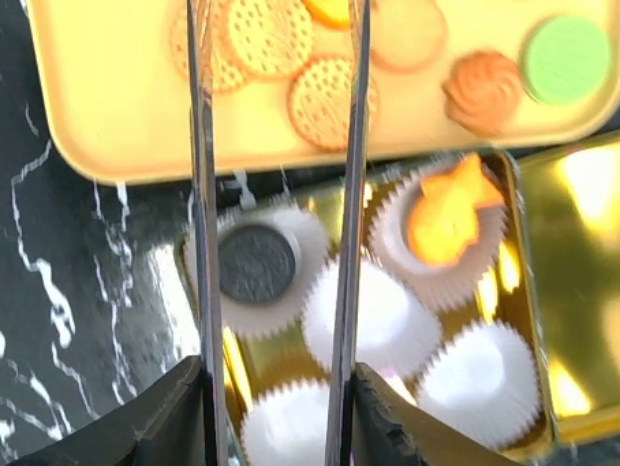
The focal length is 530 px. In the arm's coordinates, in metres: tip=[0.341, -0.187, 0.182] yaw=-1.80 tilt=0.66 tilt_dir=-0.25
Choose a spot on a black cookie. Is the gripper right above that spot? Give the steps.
Black cookie: at (258, 258)
Where the gripper would land: (276, 285)
Gap right in the picture ≈ -0.009 m
Gap up in the picture ≈ 0.014 m
Picture right, in the arm's axes = (cos(yaw), sin(yaw)) = (cos(-1.80), sin(-1.80)) = (-0.227, -0.974)
Picture up, in the arm's axes = (-sin(yaw), cos(yaw)) = (0.974, -0.227)
Move = gap right × picture right + gap up × picture up = -0.009 × (-0.227, -0.974) + 0.014 × (0.974, -0.227) = (0.016, 0.006) m
Goal = tip + move = (0.341, -0.187) + (0.016, 0.006) = (0.357, -0.181) m
Distance to move = √(0.016² + 0.006²) = 0.017 m
Lined up (within 0.02 m)? 0.017 < 0.02, so yes
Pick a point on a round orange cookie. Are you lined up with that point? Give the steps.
Round orange cookie: at (271, 33)
Where the gripper would land: (276, 285)
Gap right in the picture ≈ -0.004 m
Gap up in the picture ≈ 0.127 m
Picture right, in the arm's axes = (cos(yaw), sin(yaw)) = (cos(-1.80), sin(-1.80)) = (-0.227, -0.974)
Picture up, in the arm's axes = (-sin(yaw), cos(yaw)) = (0.974, -0.227)
Move = gap right × picture right + gap up × picture up = -0.004 × (-0.227, -0.974) + 0.127 × (0.974, -0.227) = (0.125, -0.025) m
Goal = tip + move = (0.341, -0.187) + (0.125, -0.025) = (0.466, -0.212) m
Distance to move = √(0.125² + (-0.025)²) = 0.127 m
Lined up (within 0.02 m)? 0.127 ≥ 0.02, so no
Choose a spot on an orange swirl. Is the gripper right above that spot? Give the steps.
Orange swirl: at (482, 88)
Where the gripper would land: (276, 285)
Gap right in the picture ≈ 0.107 m
Gap up in the picture ≈ 0.105 m
Picture right, in the arm's axes = (cos(yaw), sin(yaw)) = (cos(-1.80), sin(-1.80)) = (-0.227, -0.974)
Picture up, in the arm's axes = (-sin(yaw), cos(yaw)) = (0.974, -0.227)
Move = gap right × picture right + gap up × picture up = 0.107 × (-0.227, -0.974) + 0.105 × (0.974, -0.227) = (0.078, -0.128) m
Goal = tip + move = (0.341, -0.187) + (0.078, -0.128) = (0.419, -0.315) m
Distance to move = √(0.078² + (-0.128)²) = 0.150 m
Lined up (within 0.02 m)? 0.150 ≥ 0.02, so no
